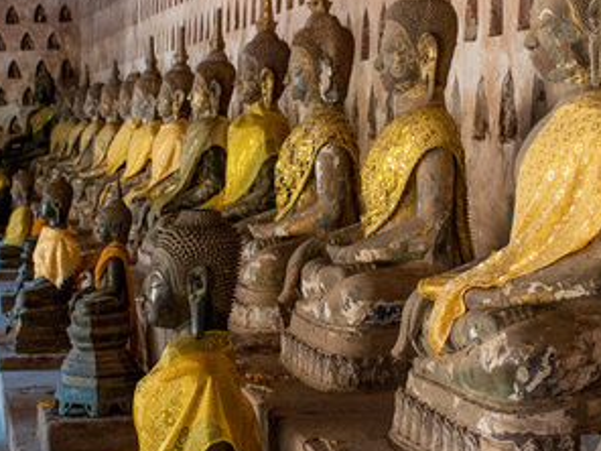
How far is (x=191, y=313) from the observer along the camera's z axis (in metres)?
4.24

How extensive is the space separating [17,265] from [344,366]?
8.95 meters

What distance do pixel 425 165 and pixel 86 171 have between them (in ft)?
32.9

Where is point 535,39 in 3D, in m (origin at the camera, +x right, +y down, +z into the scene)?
(0.78, -0.62, 4.28)

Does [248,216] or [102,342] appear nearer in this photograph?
[102,342]

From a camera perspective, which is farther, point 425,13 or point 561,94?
point 425,13

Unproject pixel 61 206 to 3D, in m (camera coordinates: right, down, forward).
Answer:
(-1.90, -0.15, 10.22)

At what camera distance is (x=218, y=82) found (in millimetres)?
9963

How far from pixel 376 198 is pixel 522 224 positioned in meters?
1.41

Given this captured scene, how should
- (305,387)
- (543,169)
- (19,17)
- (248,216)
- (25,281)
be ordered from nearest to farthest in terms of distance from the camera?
1. (543,169)
2. (305,387)
3. (248,216)
4. (25,281)
5. (19,17)

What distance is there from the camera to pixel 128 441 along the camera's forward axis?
6.42 metres

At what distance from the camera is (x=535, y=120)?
6.43m

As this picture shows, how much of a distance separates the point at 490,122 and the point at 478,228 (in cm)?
59

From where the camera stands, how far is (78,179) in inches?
560

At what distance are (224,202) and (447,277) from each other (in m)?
4.46

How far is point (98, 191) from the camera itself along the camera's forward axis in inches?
513

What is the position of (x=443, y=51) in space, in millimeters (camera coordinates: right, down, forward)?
(613, -744, 5527)

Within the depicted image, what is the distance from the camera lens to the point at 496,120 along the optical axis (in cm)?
689

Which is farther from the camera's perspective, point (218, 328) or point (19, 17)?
point (19, 17)

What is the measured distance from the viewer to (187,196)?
9.10 m

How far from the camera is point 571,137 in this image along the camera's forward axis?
4.05 m

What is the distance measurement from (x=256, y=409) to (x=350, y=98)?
15.7 ft

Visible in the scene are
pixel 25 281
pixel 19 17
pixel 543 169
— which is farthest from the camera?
pixel 19 17
